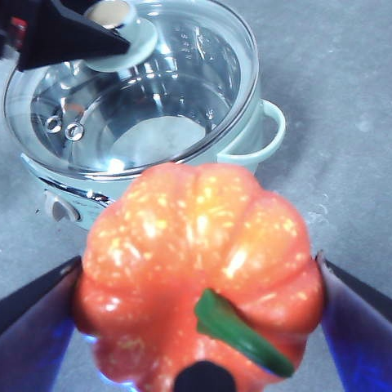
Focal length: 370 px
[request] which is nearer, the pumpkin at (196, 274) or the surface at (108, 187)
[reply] The pumpkin at (196, 274)
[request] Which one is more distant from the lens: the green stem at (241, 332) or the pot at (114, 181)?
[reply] The pot
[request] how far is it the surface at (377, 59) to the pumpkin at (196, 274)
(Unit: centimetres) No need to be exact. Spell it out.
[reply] Fifty-two centimetres
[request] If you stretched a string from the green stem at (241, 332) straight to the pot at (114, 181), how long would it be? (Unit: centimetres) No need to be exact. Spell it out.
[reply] Twenty-three centimetres
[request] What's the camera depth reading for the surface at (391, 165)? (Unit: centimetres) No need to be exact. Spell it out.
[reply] Forty-two centimetres
